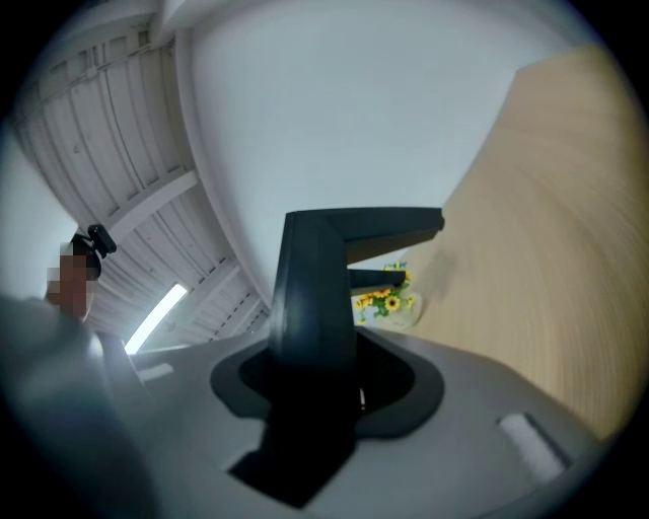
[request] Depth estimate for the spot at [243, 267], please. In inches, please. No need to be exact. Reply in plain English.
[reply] 90 in or so.
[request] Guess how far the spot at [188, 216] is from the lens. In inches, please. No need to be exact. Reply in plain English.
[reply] The depth is 56 in.
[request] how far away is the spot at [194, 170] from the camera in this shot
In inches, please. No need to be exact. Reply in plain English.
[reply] The depth is 41 in.
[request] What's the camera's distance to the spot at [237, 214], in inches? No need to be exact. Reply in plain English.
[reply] 56 in from the camera.
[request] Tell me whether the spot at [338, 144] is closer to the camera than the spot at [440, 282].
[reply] No
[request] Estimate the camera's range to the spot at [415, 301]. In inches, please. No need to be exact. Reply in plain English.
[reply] Roughly 13 in.
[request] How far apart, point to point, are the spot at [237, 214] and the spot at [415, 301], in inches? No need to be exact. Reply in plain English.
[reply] About 65 in apart.
